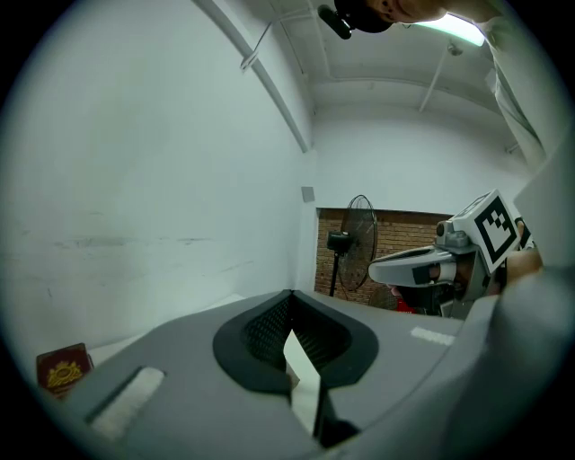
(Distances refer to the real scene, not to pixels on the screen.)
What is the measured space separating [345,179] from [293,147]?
73.5cm

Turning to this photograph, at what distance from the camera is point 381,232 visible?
5.071ft

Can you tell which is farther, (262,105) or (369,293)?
(369,293)

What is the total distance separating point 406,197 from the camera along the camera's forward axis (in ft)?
4.223

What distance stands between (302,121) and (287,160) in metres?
0.597

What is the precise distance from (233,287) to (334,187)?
1.513 m

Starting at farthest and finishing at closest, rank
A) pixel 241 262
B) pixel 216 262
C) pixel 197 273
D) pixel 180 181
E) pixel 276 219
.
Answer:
pixel 276 219 > pixel 241 262 > pixel 216 262 > pixel 197 273 > pixel 180 181

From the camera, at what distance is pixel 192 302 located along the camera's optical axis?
40.7cm

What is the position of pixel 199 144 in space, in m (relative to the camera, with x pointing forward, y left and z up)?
(0.401, 0.331, 0.313)

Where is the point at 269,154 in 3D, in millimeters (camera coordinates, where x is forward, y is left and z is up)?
(873, 135, 522)

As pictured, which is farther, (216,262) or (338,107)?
(338,107)

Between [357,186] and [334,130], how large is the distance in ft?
2.848

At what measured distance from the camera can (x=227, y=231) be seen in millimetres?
585

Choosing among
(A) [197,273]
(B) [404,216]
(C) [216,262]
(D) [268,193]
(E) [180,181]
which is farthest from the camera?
(B) [404,216]

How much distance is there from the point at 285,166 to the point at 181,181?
0.915m

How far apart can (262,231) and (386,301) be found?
1040 millimetres

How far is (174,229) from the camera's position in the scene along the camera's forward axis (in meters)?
0.358

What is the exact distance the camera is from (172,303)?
13.20 inches

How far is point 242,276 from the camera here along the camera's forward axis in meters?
0.690

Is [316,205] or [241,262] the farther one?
[316,205]

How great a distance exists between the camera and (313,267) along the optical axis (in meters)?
1.748

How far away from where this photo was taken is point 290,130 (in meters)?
1.179

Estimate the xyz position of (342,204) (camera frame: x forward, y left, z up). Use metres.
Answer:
(1.561, -0.644, 0.292)
